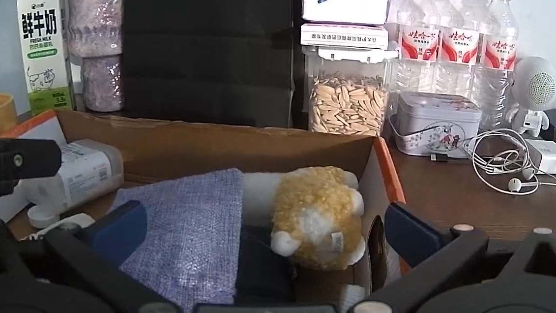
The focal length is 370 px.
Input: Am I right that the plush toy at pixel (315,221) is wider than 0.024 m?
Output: Yes
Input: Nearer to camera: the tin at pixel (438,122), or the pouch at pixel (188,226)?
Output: The pouch
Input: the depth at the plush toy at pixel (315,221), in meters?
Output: 0.196 m
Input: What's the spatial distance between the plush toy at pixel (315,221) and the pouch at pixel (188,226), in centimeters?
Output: 7.2 cm
